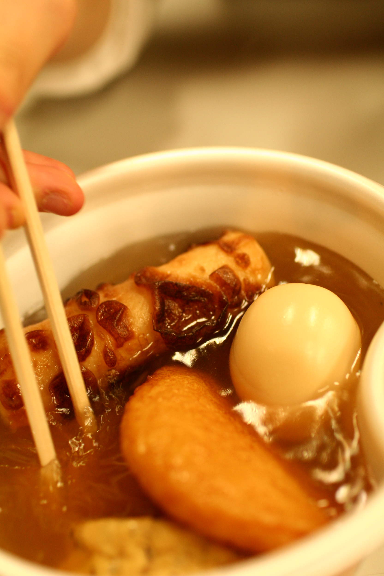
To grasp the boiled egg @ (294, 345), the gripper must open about 1.7 inches.
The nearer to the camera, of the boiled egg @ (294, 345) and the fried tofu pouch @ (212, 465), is the fried tofu pouch.
